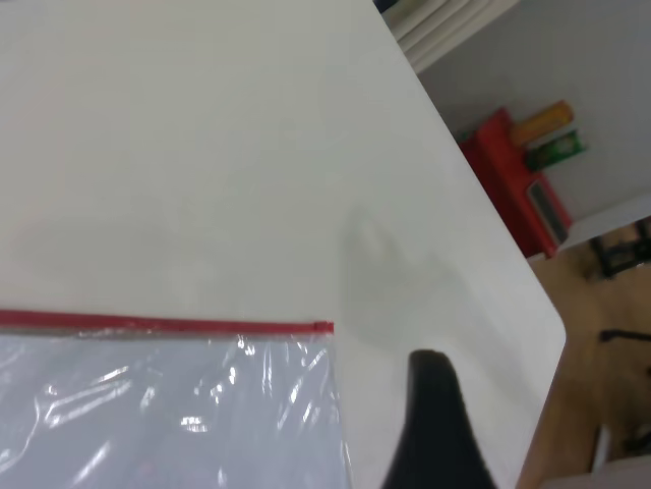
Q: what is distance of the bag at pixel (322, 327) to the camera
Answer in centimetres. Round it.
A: 56
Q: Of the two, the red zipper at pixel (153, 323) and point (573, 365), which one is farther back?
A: point (573, 365)
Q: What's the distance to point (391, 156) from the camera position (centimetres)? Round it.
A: 76
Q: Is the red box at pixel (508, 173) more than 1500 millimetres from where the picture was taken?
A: yes
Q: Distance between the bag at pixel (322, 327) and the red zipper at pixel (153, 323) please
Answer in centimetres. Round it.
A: 17
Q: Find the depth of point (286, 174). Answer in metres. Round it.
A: 0.60
